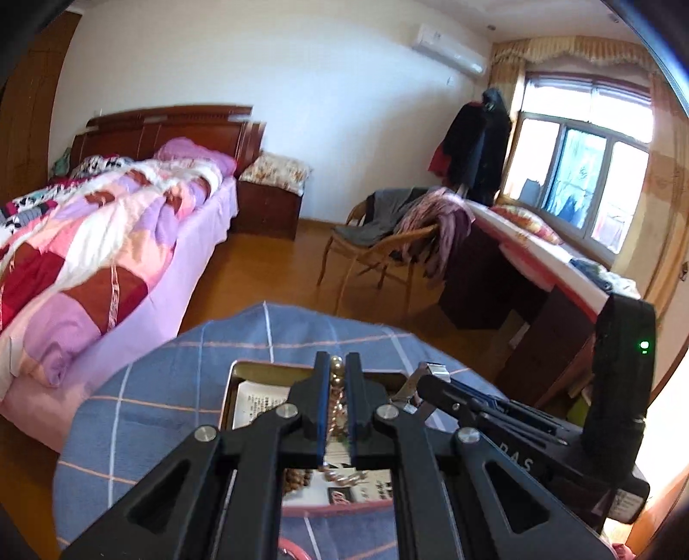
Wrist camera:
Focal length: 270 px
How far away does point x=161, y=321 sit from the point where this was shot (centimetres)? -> 68.0 centimetres
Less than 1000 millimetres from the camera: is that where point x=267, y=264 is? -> No
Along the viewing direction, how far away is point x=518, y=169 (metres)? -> 1.991 metres
